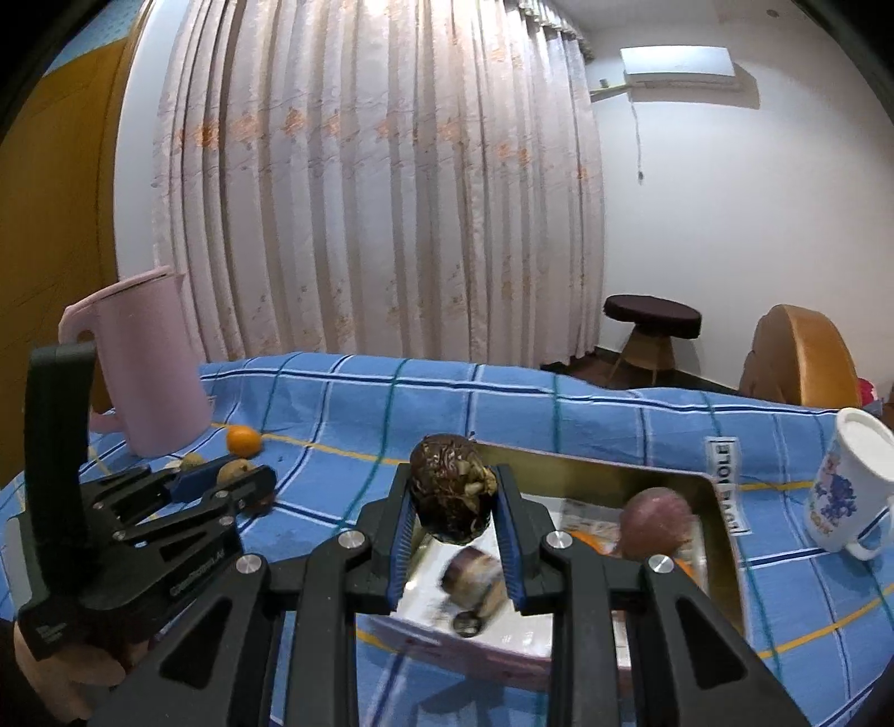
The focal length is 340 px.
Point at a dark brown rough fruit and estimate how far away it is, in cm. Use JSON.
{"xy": [451, 485], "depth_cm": 10.0}
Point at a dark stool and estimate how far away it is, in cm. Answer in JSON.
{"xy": [656, 319], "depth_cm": 155.2}
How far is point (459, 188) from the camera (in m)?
1.195
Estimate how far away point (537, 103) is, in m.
1.381
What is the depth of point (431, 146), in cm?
108.1
